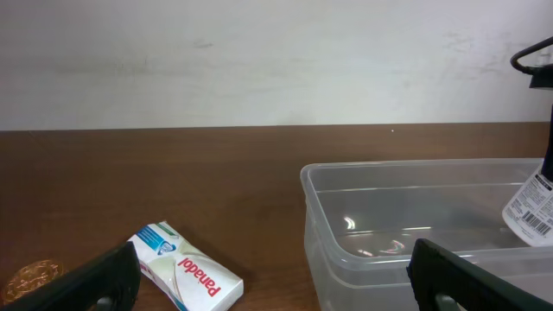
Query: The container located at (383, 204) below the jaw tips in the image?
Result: No.
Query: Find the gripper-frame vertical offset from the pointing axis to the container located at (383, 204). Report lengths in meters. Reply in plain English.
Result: The gripper's vertical error to the container located at (383, 204), expressed in its own frame, is 0.123 m down.
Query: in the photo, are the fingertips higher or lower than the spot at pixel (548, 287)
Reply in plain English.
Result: The fingertips are higher in the photo.
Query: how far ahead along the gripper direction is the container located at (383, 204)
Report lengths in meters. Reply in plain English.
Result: Ignoring sideways offset, the container located at (383, 204) is ahead of the fingertips along the gripper's axis by 0.200 m.
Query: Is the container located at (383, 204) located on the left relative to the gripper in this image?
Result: no
